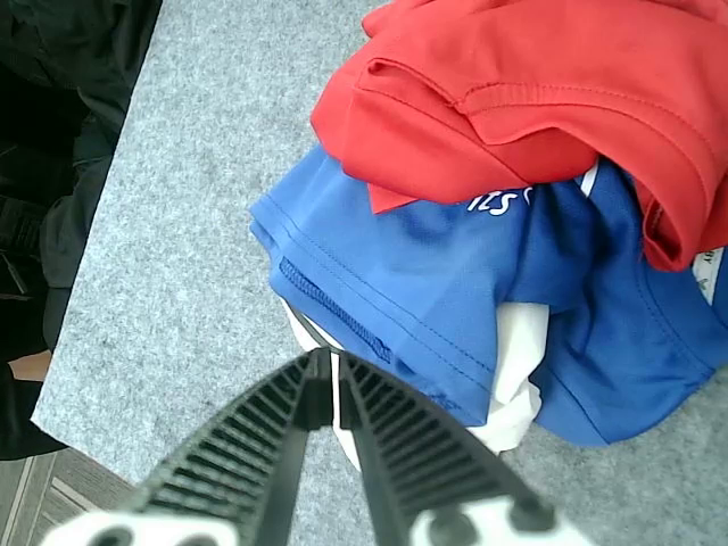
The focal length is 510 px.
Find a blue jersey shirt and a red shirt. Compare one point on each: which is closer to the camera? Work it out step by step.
Blue jersey shirt: pixel (407, 283), depth ≈ 22.7 cm
Red shirt: pixel (469, 99), depth ≈ 20.2 cm
Comparison: 20.2 < 22.7
Closer to the camera: red shirt
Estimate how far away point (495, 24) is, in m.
0.203
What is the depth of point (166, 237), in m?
0.382
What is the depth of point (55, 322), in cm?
82.7
